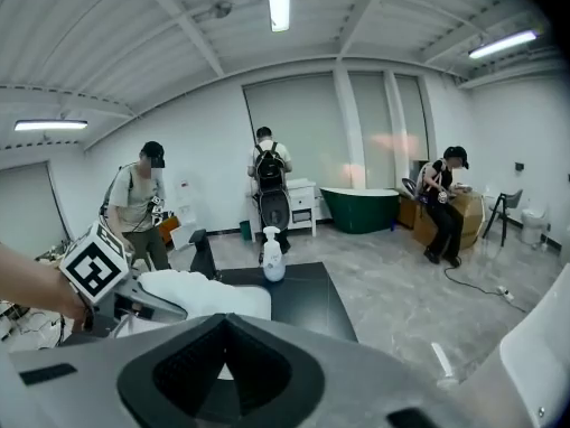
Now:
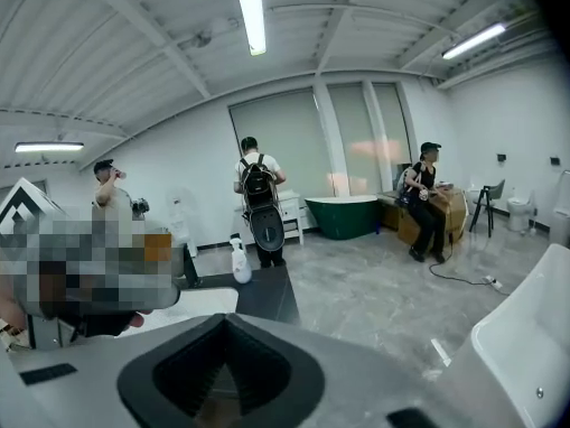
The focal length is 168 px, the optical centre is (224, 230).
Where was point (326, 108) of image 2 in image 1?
[346, 95]
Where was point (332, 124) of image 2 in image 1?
[351, 113]
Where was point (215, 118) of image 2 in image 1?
[228, 97]
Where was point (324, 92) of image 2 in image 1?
[344, 78]
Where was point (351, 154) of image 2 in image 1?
[369, 145]
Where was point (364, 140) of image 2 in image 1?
[382, 132]
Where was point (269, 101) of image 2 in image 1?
[286, 83]
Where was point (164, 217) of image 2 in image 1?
[170, 201]
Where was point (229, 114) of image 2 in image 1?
[243, 95]
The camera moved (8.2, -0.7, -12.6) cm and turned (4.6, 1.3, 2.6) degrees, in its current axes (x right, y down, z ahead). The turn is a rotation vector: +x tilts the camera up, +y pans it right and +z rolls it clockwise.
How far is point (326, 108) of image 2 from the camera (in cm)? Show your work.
Same point in image 1: (346, 95)
Lens distortion: too large to triangulate
Depth by eye ≈ 223.9 cm
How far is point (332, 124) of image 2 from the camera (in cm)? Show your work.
Same point in image 1: (351, 113)
Lens distortion: too large to triangulate
Depth by eye ≈ 230.2 cm
